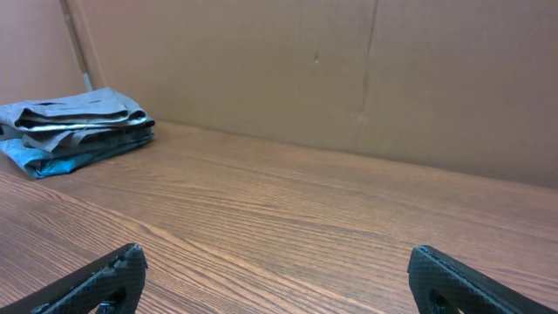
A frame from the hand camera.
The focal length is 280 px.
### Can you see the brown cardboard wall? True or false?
true

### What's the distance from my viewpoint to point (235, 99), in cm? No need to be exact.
70 centimeters

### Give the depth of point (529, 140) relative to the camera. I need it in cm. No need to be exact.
49 centimeters

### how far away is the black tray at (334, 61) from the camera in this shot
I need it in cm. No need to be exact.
no black tray in view

